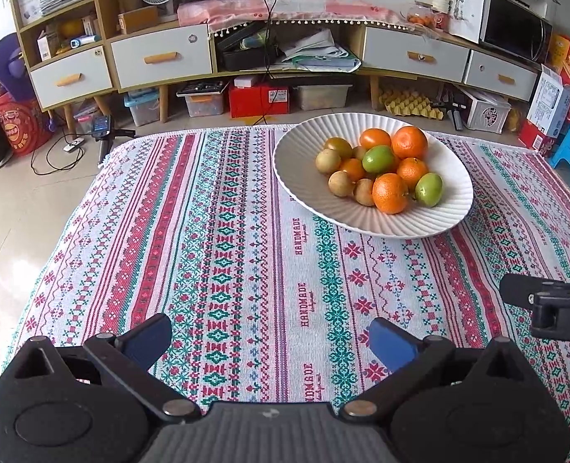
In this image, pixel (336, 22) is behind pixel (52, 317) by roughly 68.1cm.
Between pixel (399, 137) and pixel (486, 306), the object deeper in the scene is pixel (399, 137).
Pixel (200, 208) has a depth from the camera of 30.8cm.
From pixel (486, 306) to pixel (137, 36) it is 117.8cm.
